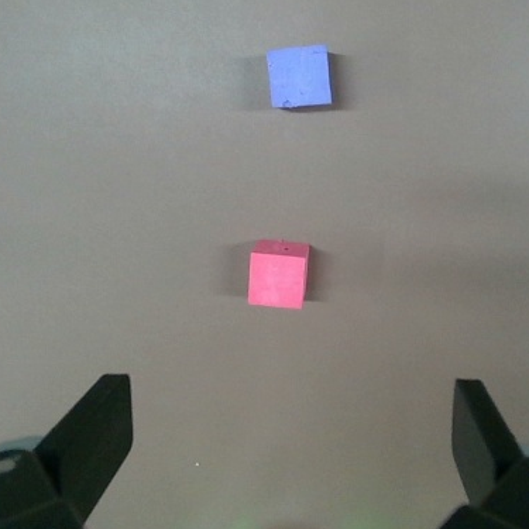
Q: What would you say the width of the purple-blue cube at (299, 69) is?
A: It's about 2.4in across.
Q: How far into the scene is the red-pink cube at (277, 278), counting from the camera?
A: I'd estimate 23.4in.
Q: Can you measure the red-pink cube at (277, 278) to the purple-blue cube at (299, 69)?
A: Roughly 8.7in.
